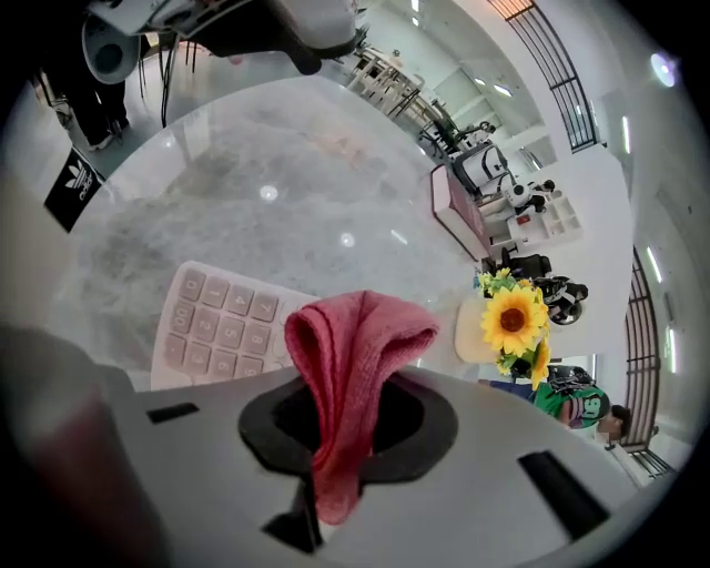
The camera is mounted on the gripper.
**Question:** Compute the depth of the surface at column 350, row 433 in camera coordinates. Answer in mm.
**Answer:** About 63 mm.

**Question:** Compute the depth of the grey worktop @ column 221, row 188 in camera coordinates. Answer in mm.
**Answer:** About 119 mm.

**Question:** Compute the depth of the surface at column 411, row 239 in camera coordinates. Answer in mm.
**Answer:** About 247 mm.

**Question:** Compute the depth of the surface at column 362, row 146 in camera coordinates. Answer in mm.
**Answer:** About 236 mm.

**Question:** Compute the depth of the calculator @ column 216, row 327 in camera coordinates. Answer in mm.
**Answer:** About 90 mm.

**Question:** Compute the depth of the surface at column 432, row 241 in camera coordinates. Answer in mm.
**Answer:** About 282 mm.

